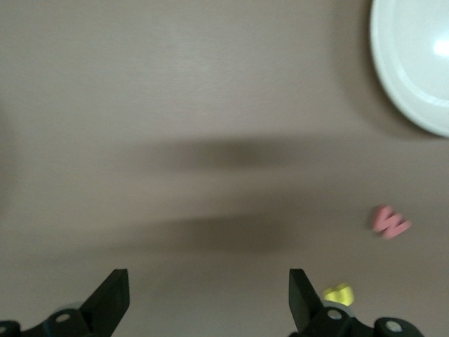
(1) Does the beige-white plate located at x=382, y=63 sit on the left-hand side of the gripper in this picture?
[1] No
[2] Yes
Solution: 1
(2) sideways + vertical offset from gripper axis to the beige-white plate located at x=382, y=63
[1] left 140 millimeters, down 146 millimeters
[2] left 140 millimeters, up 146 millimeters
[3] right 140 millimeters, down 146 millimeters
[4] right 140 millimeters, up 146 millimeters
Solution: 4
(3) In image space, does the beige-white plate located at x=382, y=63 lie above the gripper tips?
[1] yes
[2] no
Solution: 1
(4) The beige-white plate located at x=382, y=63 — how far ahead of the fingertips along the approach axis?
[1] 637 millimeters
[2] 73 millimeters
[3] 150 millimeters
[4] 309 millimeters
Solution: 2
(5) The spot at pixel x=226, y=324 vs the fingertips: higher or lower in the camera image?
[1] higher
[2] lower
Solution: 2
